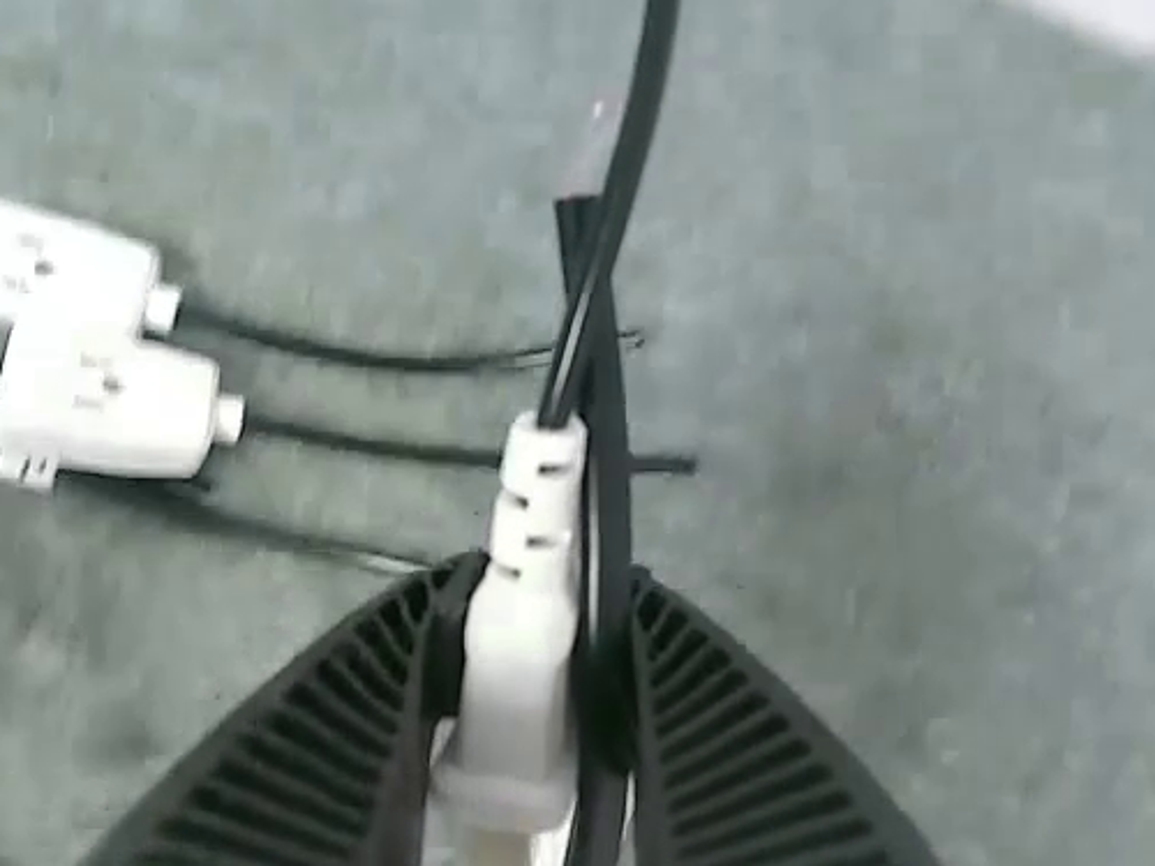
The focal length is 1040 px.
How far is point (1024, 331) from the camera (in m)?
0.345
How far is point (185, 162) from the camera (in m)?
0.296
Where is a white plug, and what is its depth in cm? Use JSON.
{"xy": [12, 259], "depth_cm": 26.0}
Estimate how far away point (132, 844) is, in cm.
7.8
